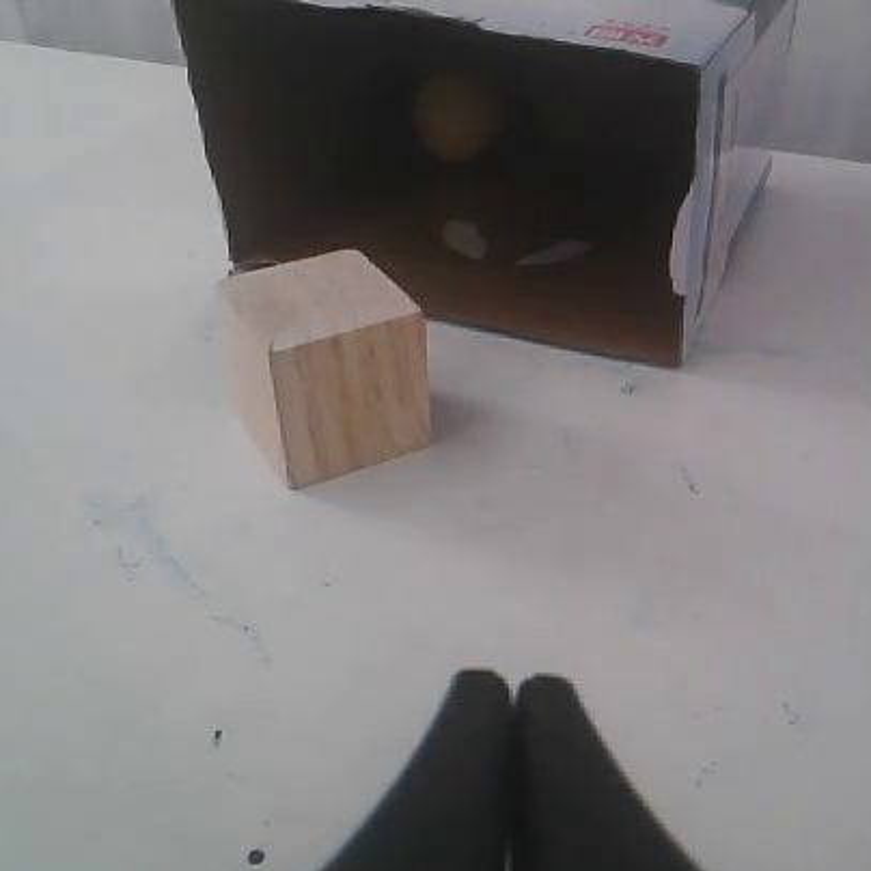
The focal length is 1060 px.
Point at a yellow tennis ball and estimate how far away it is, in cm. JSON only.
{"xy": [460, 113], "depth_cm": 44.2}
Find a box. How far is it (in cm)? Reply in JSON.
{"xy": [585, 231], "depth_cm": 44.9}
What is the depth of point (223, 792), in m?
0.293
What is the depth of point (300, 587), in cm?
35.7
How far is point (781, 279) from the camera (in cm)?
54.0
